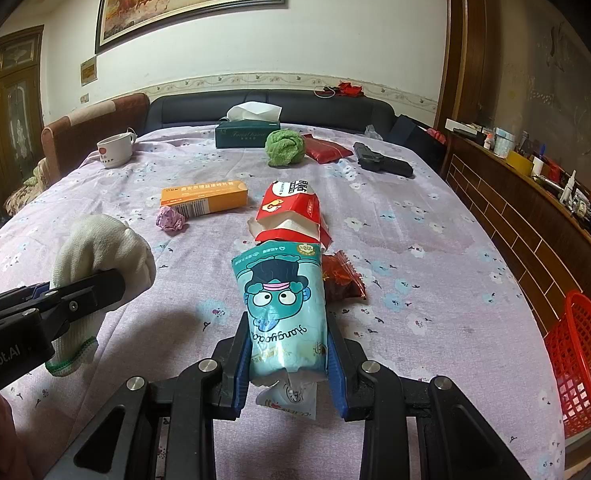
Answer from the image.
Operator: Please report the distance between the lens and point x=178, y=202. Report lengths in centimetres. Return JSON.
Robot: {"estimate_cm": 24.8}
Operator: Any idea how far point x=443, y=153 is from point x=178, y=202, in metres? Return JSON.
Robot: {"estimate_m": 1.361}
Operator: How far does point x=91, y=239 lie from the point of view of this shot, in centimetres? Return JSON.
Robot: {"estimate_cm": 9.8}
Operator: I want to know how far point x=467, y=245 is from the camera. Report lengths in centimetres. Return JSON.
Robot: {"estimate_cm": 26.7}
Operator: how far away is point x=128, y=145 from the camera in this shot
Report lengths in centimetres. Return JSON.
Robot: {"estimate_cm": 42.7}
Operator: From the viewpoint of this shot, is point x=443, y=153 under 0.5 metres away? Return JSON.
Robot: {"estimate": false}
